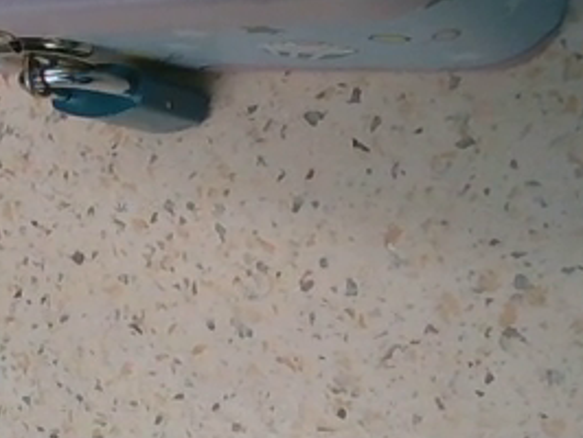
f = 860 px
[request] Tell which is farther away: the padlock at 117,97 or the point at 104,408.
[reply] point at 104,408
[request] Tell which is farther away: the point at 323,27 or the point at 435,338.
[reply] point at 435,338
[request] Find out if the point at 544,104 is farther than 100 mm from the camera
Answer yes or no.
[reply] yes
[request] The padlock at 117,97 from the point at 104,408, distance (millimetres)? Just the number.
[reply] 80
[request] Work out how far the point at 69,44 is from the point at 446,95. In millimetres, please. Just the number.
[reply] 72
